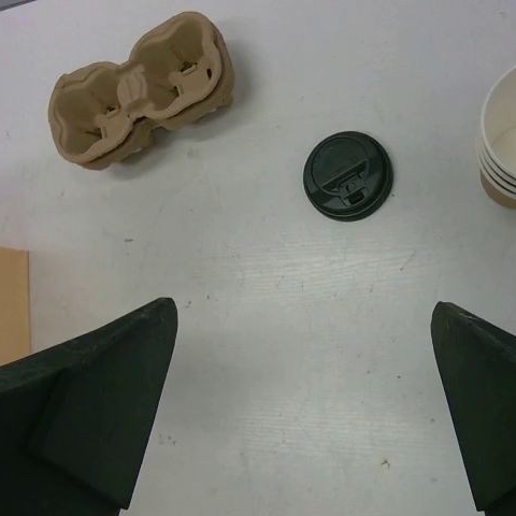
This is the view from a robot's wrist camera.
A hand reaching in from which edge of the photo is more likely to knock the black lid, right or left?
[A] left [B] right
[B]
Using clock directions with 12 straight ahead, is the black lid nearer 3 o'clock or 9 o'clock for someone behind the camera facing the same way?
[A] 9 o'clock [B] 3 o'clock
[B]
